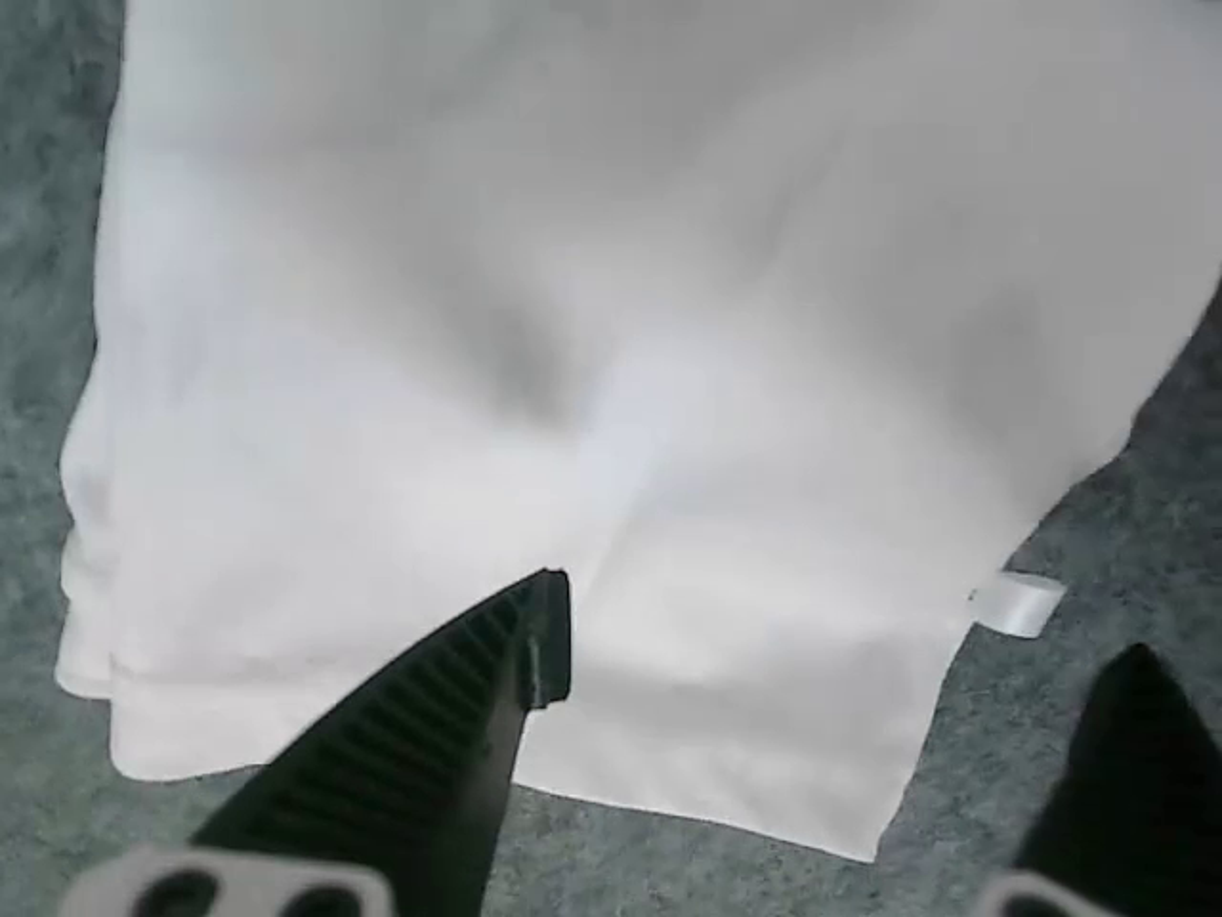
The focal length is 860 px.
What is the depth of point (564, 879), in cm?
21.0
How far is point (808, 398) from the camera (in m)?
0.155
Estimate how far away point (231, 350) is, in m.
0.151
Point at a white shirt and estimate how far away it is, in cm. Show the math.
Location: (571, 287)
Edge pixels: (69, 430), (1129, 430)
Span in the image = 1129 - 69 = 1060 px
Actual span ≈ 19.4 cm
Distance = focal length × actual span / span in the image = 860 × 19.4 / 1060 = 15.7 cm
